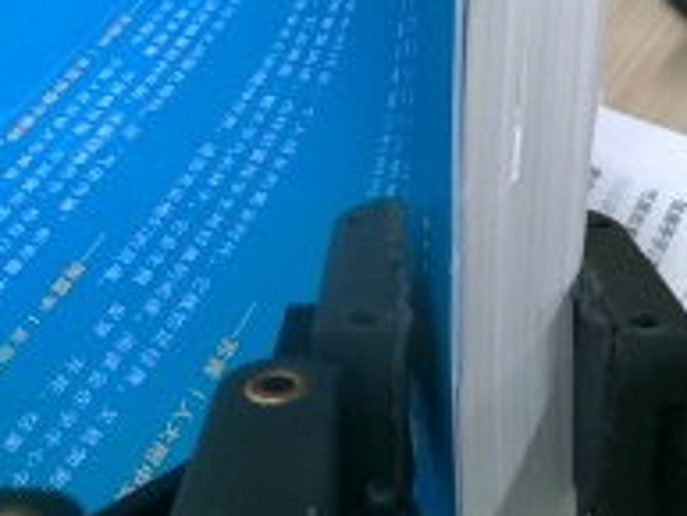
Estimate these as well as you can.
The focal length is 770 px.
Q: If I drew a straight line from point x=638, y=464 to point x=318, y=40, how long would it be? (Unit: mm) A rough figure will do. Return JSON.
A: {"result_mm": 174}
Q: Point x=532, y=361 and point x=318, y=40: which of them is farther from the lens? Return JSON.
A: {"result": "point x=318, y=40"}
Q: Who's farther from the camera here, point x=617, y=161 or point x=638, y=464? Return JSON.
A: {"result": "point x=617, y=161"}
